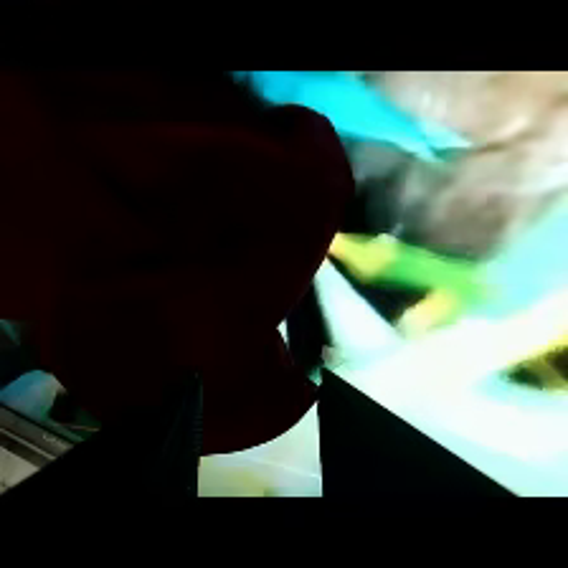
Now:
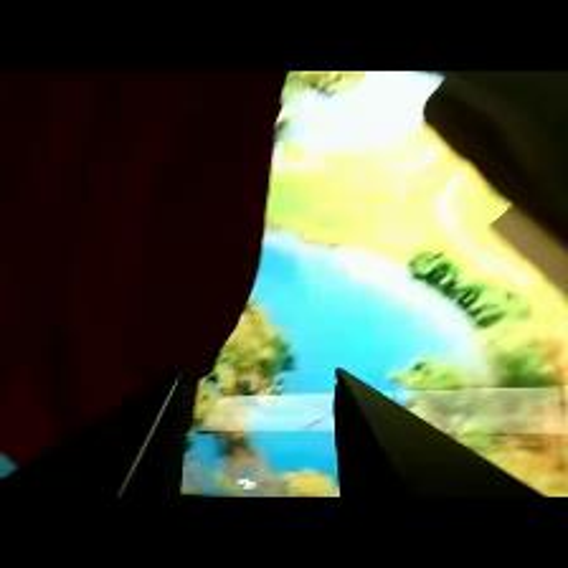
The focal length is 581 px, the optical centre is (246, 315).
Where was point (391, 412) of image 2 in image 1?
on the gripper
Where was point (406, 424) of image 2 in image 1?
on the gripper
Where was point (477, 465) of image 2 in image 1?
on the gripper
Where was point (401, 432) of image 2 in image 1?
on the gripper
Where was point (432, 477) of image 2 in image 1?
on the gripper
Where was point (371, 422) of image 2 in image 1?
on the gripper
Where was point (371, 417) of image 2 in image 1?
on the gripper
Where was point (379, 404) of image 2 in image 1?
on the gripper
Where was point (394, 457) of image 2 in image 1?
on the gripper
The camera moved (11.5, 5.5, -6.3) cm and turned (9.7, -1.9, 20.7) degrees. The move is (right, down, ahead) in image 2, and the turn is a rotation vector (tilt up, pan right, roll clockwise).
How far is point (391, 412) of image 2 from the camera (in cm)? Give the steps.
Match in image 1: it moves with the camera, so can't triangulate
Estimated depth ≈ 17.0 cm
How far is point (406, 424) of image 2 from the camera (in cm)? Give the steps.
Match in image 1: it moves with the camera, so can't triangulate
Estimated depth ≈ 16.2 cm
